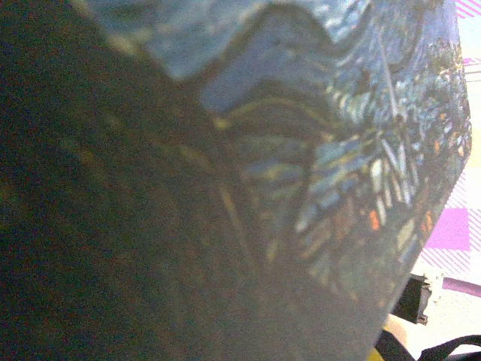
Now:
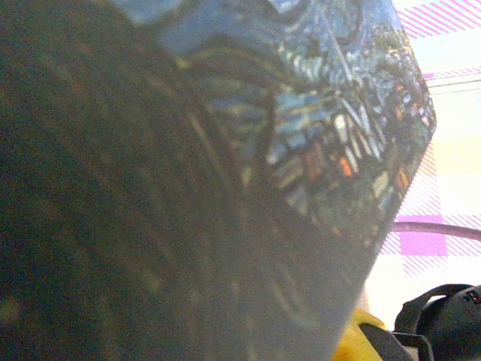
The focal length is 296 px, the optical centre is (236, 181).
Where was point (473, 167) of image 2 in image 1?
out of view
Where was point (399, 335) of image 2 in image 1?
moved
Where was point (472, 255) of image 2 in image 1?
out of view
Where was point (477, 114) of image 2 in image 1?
out of view
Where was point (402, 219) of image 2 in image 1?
hidden
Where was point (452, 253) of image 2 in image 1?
[475, 247]
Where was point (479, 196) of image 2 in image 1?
out of view
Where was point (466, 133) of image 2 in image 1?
out of view
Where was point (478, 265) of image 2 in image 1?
out of view
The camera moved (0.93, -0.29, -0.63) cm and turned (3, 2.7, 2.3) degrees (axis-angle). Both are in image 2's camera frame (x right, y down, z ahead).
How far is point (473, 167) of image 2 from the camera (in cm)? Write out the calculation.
Same point in image 1: out of view, so can't triangulate
Estimated depth ≈ 64.0 cm
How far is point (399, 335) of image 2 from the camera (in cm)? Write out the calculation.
Same point in image 1: it moved, so can't triangulate
Estimated depth ≈ 15.3 cm
